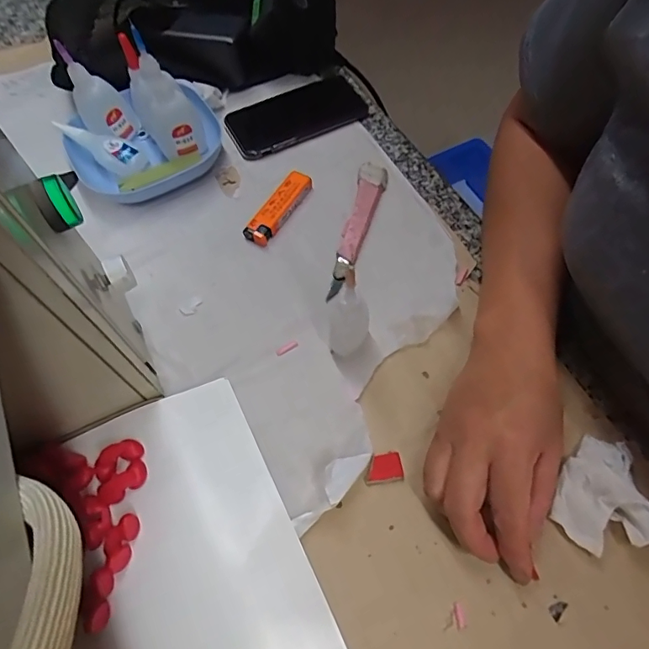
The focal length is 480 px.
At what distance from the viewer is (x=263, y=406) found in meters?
0.35

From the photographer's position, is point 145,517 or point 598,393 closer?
point 145,517

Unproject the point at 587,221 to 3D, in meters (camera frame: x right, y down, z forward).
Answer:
(0.151, -0.059, 0.275)

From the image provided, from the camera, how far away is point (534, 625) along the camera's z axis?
280 mm

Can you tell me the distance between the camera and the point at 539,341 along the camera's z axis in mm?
319

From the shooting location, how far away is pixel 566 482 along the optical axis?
0.31m

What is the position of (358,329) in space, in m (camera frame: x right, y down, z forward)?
(0.026, 0.004, 0.373)

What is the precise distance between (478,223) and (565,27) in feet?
0.51

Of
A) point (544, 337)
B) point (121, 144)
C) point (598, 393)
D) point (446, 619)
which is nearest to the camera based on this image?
point (446, 619)

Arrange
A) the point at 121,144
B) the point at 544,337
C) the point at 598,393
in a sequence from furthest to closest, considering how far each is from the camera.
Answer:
1. the point at 121,144
2. the point at 598,393
3. the point at 544,337

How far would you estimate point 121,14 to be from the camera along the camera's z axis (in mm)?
512

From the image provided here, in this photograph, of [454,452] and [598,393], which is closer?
[454,452]

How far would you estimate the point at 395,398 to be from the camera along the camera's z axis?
35.0cm

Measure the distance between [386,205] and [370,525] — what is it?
0.888 ft

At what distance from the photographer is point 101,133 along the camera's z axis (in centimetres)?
46.0

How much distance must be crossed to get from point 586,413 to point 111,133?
480 mm

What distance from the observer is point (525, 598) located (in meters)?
0.29

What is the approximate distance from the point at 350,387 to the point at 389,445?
5.0 centimetres

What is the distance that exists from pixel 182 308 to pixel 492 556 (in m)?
0.28

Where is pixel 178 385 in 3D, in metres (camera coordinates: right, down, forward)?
(-0.108, 0.045, 0.354)

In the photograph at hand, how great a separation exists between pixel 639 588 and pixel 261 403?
26.2cm

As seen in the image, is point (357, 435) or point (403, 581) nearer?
point (403, 581)

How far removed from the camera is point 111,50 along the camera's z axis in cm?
49.0
